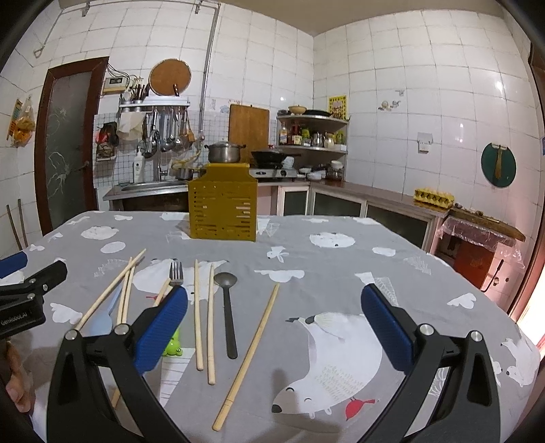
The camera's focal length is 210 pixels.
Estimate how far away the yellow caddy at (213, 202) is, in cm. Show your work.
Actual size: about 15.2 cm
Endpoints: (188, 202), (257, 202)
Size in pixels = 257 - 188 = 69 px
Distance from the camera = focal length * actual size / size in pixels = 210 * 15.2 / 69 = 46.3 cm
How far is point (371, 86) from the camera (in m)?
1.592
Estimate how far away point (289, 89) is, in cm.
200.1
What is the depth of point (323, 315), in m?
0.242
